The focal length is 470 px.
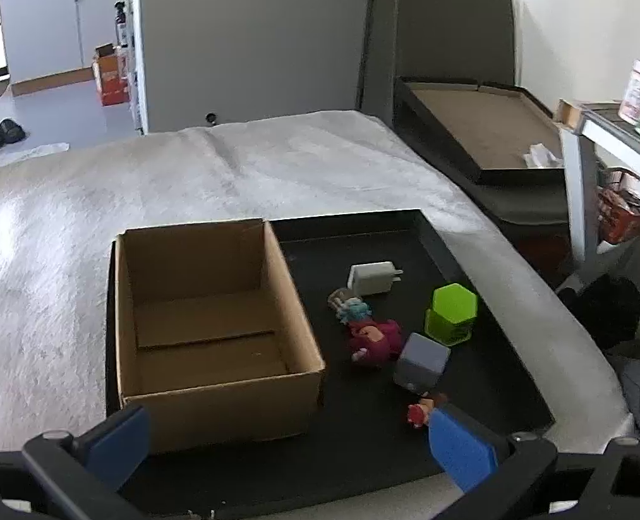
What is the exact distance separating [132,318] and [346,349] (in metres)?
0.213

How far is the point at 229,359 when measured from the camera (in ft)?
1.421

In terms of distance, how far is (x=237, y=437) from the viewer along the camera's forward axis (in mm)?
355

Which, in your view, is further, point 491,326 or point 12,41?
point 12,41

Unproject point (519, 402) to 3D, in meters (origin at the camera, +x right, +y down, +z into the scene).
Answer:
(0.204, 0.140, 0.431)

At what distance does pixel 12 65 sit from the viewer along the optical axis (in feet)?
7.104

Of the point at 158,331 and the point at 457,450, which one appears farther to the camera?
the point at 158,331

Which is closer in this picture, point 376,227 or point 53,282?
point 53,282

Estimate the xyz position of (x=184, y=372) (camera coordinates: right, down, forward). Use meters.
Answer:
(-0.125, 0.103, 0.413)

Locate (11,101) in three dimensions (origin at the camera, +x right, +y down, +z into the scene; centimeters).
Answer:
(-177.1, -96.9, 220.1)

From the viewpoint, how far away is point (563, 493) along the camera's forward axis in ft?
0.265

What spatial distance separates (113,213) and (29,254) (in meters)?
0.141

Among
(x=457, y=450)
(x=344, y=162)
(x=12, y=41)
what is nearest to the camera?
(x=457, y=450)

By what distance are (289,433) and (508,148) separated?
78.6 centimetres

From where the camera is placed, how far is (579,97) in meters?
0.964

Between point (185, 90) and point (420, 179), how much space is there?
123.4 centimetres

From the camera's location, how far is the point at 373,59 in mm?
1839

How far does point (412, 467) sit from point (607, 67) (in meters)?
0.977

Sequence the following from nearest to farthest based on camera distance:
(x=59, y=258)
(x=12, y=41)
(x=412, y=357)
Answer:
(x=412, y=357) → (x=59, y=258) → (x=12, y=41)

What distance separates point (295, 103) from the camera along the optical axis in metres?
1.886

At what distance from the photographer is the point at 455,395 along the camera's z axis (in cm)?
43.4

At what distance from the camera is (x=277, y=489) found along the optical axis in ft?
1.128
